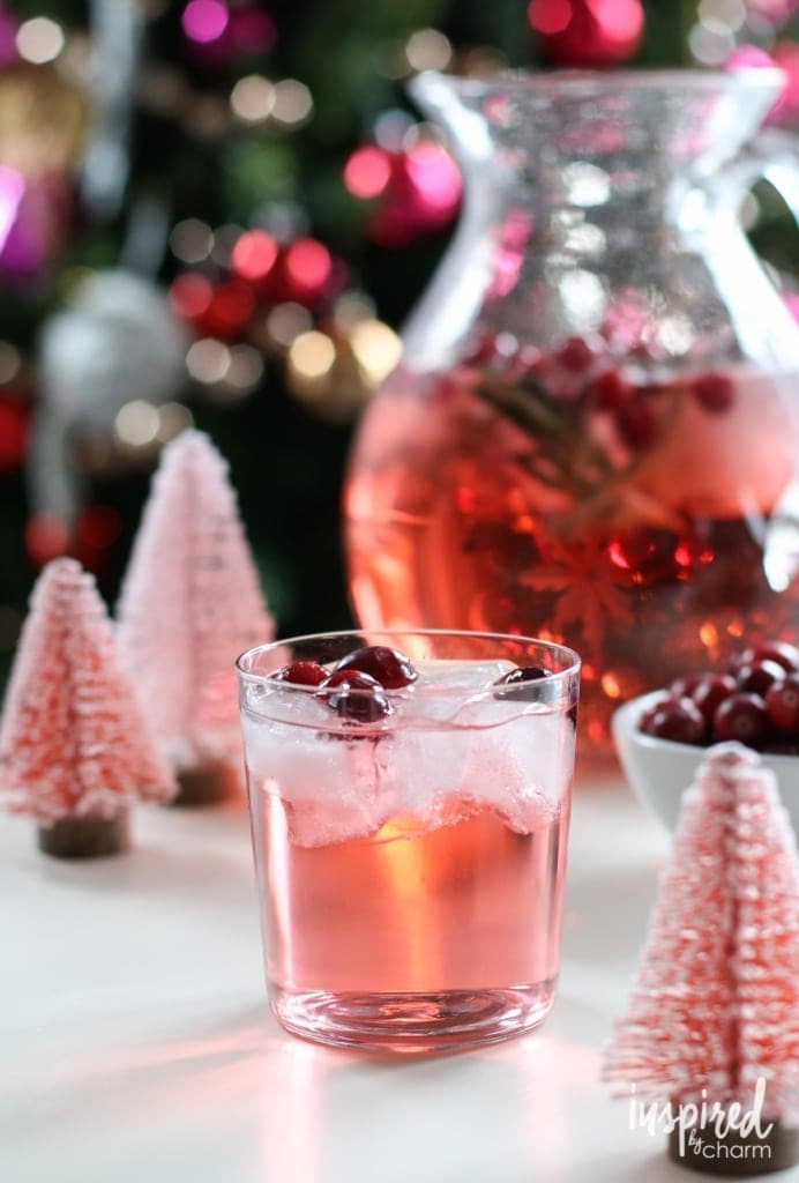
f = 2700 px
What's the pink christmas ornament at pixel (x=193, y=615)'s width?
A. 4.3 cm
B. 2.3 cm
A
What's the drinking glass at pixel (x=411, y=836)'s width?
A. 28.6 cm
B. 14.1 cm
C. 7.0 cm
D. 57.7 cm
C
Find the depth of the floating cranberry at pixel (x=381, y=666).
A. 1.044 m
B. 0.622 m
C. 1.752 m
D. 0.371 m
B
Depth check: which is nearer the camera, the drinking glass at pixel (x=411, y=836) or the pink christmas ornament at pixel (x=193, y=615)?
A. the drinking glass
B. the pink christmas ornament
A
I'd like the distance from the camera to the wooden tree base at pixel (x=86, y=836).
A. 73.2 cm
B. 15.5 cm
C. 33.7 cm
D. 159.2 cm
A
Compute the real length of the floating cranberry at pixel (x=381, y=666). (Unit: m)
0.018 m
